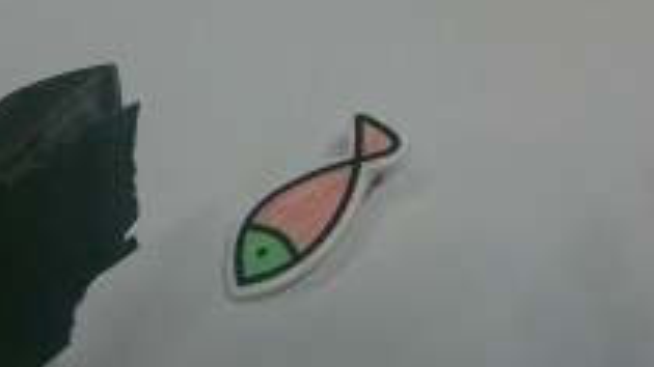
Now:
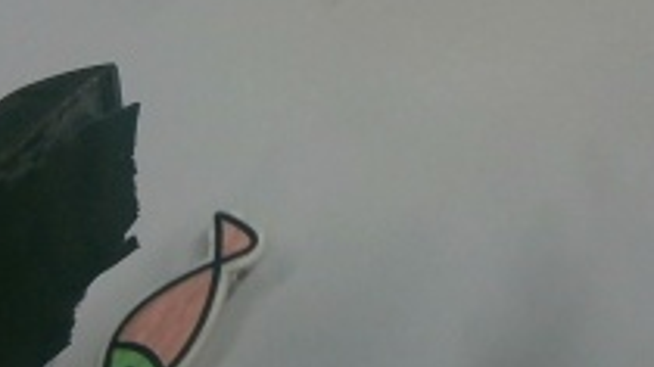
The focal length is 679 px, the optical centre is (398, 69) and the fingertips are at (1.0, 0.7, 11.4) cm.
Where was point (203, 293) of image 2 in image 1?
[342, 188]
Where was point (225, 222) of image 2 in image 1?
[366, 123]
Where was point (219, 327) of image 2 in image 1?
[354, 223]
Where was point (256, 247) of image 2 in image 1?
[397, 150]
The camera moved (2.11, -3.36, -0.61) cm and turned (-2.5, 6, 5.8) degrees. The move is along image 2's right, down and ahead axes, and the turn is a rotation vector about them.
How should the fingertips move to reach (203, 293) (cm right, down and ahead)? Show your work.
Match in image 1: (342, 188)
Lens distortion: small
Corrected for the turn = (342, 188) rotated by (2.5, -6, -5.8) degrees = (281, 168)
Shift in y = 168 − 293 = -125 px
Pixels from centre = 168 − 69 = 99 px
Depth = (focal length × move down − pixels from centre × move ahead) / shift = (679 × (-3.36) − 99 × (-0.61)) / (-125) = (-2281.44 − (-60.39)) / (-125) = -2221.05 / (-125) = 17.8 cm
Right of the camera = (x − centre x) × depth / focal length = (203 − 398) × 17.8 / 679 = -5.1 cm
Down from the camera = (y − centre y) × depth / focal length = (293 − 69) × 17.8 / 679 = 5.9 cm
Offset = (right, down, depth) − fingertips = (-5.1, 5.9, 17.8) − (1.0, 0.7, 11.4) = (-6.1, 5.2, 6.4) cm
If I closed now, would that point be between the fingertips? no
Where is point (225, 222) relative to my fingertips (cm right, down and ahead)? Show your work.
Match in image 1: (366, 123)
Lens distortion: small
Corrected for the turn = (366, 123) rotated by (2.5, -6, -5.8) degrees = (299, 100)
Shift in y = 100 − 222 = -122 px
Pixels from centre = 100 − 69 = 31 px
Depth = (focal length × move down − pixels from centre × move ahead) / shift = (679 × (-3.36) − 31 × (-0.61)) / (-122) = (-2281.44 − (-18.91)) / (-122) = -2262.53 / (-122) = 18.5 cm
Right of the camera = (x − centre x) × depth / focal length = (225 − 398) × 18.5 / 679 = -4.7 cm
Down from the camera = (y − centre y) × depth / focal length = (222 − 69) × 18.5 / 679 = 4.2 cm
Offset = (right, down, depth) − fingertips = (-4.7, 4.2, 18.5) − (1.0, 0.7, 11.4) = (-5.7, 3.5, 7.1) cm
If I closed now, would that point be between the fingertips? no
